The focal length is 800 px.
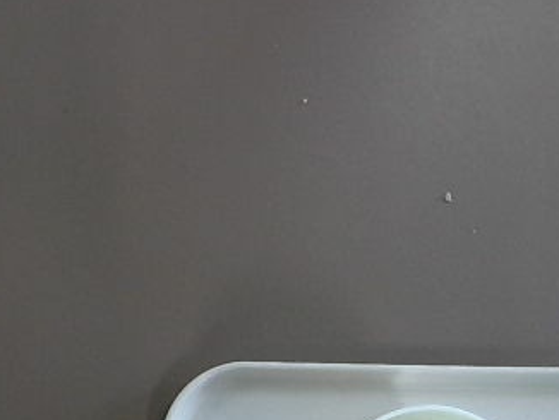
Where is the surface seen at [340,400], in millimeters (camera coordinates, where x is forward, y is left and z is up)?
(350, -26, -83)

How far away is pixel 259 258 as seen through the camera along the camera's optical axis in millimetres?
359

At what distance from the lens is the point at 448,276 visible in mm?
369

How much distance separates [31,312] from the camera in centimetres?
34.0

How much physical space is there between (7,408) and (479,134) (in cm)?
24.7

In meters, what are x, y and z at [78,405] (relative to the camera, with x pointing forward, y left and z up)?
(0.335, 0.085, -0.083)

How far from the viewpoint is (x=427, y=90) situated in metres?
0.387

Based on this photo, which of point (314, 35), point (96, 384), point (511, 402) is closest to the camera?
point (96, 384)

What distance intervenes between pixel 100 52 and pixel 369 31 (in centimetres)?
13.0

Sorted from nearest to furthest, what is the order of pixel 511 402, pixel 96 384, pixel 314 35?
pixel 96 384, pixel 511 402, pixel 314 35

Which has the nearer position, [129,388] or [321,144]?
[129,388]

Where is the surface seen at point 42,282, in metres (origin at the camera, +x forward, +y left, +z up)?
(0.343, 0.104, -0.032)

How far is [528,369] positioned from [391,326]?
62 mm

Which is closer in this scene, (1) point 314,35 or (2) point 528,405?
(2) point 528,405

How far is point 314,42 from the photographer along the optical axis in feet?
1.262

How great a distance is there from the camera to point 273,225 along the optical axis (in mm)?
363

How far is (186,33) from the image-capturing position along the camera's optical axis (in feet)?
1.235

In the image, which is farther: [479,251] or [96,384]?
[479,251]

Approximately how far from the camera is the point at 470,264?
1.220 feet

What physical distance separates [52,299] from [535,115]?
0.795 ft

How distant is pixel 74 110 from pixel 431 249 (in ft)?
0.576

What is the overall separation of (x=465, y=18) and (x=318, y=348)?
178mm

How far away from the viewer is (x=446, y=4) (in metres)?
0.398
